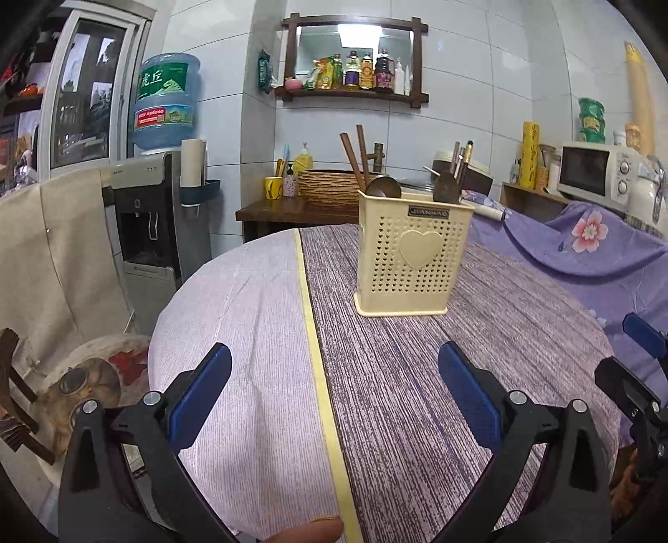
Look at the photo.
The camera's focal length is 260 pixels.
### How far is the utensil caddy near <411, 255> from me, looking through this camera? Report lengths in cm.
about 30 cm

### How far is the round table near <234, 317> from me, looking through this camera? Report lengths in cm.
about 31 cm

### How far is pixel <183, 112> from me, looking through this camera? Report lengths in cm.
about 69 cm

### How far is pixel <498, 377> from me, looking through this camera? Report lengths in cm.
about 22 cm

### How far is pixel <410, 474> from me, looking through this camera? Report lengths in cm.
about 14 cm

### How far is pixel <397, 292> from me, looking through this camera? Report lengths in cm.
about 32 cm

